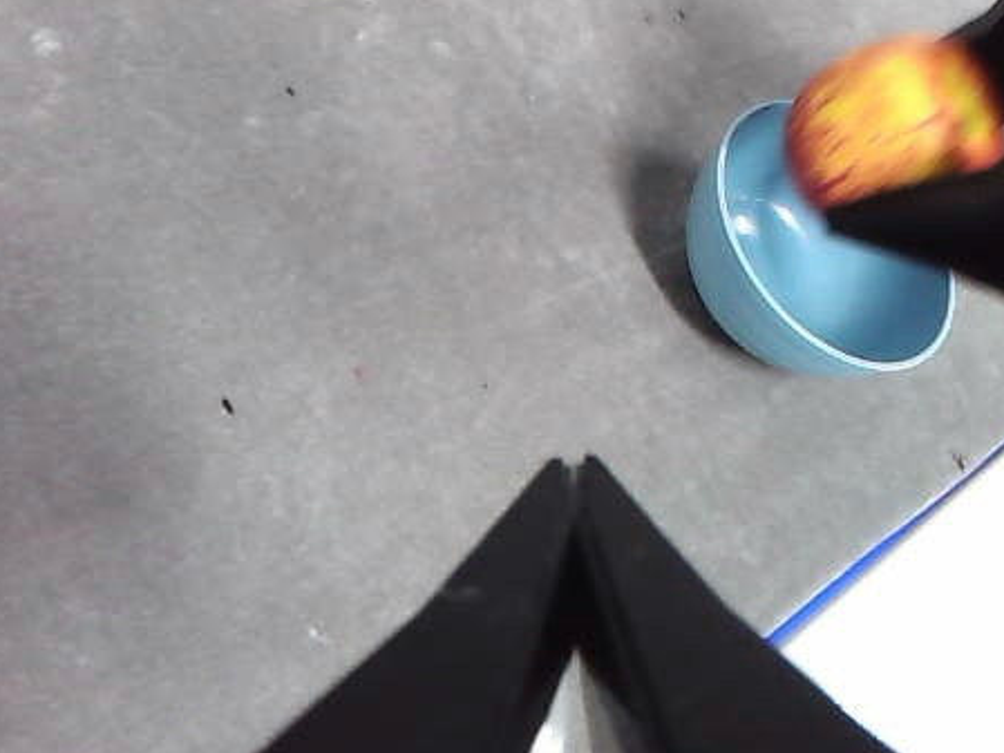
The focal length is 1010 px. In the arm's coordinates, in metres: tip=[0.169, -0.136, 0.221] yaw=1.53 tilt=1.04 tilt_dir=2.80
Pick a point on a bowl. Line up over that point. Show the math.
Bowl: pixel (821, 271)
Going straight down, the gripper lands at: (241, 746)
Offset right in the image ≈ 0.219 m
Offset up in the image ≈ 0.207 m
Image right, in the arm's axes = (cos(yaw), sin(yaw)) = (cos(1.53), sin(1.53)) = (0.041, 0.999)
Image up, in the arm's axes = (-sin(yaw), cos(yaw)) = (-0.999, 0.041)
Move = offset right × image right + offset up × image up = 0.219 × (0.041, 0.999) + 0.207 × (-0.999, 0.041) = (-0.198, 0.227) m
Target = tip + move = (0.169, -0.136) + (-0.198, 0.227) = (-0.029, 0.091) m
Length of the move = √((-0.198)² + 0.227²) = 0.301 m
Lined up before the move (within 0.02 m)? 0.301 ≥ 0.02, so no
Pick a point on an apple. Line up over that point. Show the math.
Apple: pixel (891, 124)
Going straight down, the gripper lands at: (241, 746)
Offset right in the image ≈ 0.146 m
Offset up in the image ≈ 0.171 m
Image right, in the arm's axes = (cos(yaw), sin(yaw)) = (cos(1.53), sin(1.53)) = (0.041, 0.999)
Image up, in the arm's axes = (-sin(yaw), cos(yaw)) = (-0.999, 0.041)
Move = offset right × image right + offset up × image up = 0.146 × (0.041, 0.999) + 0.171 × (-0.999, 0.041) = (-0.165, 0.153) m
Target = tip + move = (0.169, -0.136) + (-0.165, 0.153) = (0.004, 0.017) m
Length of the move = √((-0.165)² + 0.153²) = 0.225 m
Lined up before the move (within 0.02 m)? 0.225 ≥ 0.02, so no
